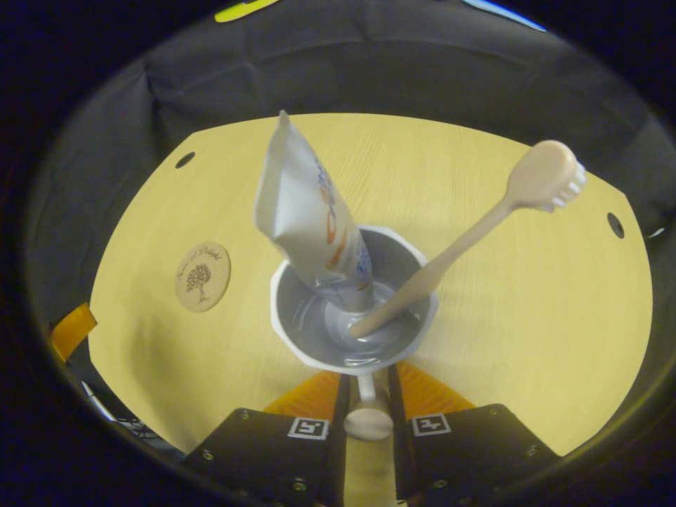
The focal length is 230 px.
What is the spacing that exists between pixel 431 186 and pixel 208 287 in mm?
287

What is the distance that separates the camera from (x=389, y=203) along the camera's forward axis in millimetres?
240

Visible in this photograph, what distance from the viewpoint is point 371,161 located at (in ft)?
0.930

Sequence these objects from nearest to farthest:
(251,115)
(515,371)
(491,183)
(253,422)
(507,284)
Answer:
(253,422) < (515,371) < (507,284) < (491,183) < (251,115)

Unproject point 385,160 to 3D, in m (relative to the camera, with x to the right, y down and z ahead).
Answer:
(0.059, -0.142, 0.281)

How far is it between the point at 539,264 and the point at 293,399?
0.814 ft

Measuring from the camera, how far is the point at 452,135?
11.63 inches

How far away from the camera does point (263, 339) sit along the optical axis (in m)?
0.193

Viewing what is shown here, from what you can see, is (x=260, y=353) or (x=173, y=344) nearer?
(x=260, y=353)

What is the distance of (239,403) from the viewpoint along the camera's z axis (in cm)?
16.3

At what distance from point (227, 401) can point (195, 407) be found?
0.061 m

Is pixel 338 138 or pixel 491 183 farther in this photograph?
pixel 338 138

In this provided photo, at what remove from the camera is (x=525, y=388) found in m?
0.114

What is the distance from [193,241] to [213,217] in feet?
0.149

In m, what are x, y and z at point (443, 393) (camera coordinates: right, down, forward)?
(0.052, 0.078, 0.086)

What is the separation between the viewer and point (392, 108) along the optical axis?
37.2 centimetres

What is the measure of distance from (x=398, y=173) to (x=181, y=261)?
0.313 meters

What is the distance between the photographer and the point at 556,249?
0.170 metres

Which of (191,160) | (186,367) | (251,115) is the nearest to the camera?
(186,367)

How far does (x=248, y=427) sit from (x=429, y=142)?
389 millimetres

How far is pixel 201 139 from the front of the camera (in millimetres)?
490

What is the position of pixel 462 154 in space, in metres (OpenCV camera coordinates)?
(0.170, -0.165, 0.267)

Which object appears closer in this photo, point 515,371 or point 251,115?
point 515,371
